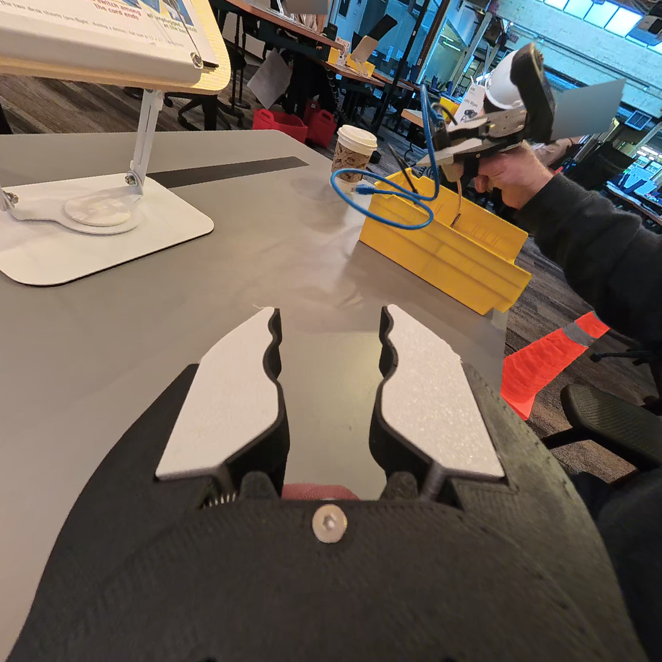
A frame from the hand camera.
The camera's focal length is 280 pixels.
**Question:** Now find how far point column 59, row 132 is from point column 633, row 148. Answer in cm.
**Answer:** 775.2 centimetres.

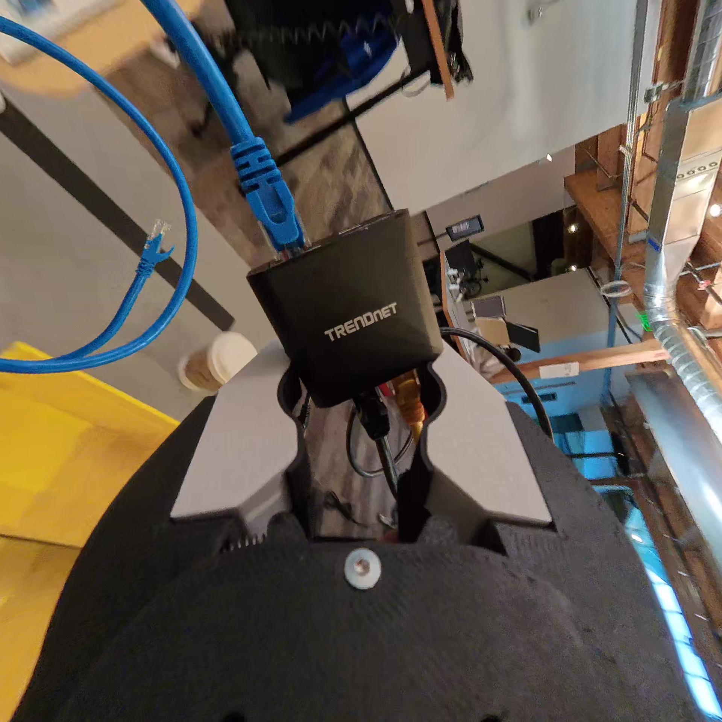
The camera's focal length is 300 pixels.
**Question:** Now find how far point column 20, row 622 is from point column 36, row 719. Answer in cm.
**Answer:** 46.3 centimetres.

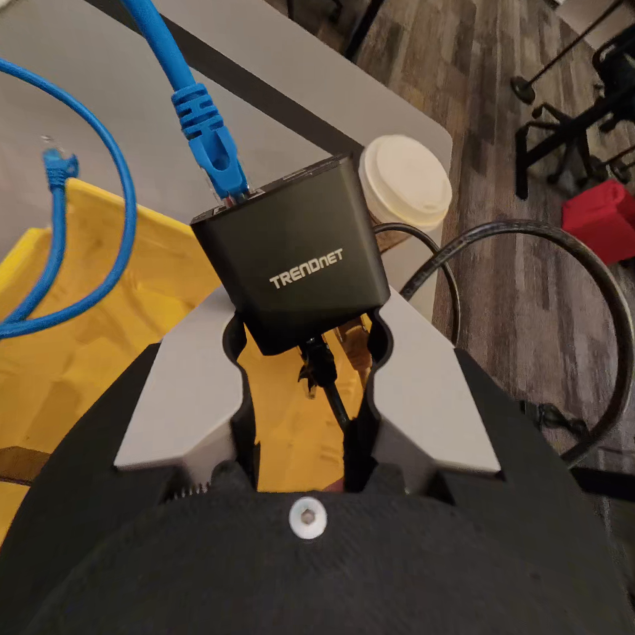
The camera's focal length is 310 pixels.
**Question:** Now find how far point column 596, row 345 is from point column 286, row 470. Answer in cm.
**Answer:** 221.8 centimetres.

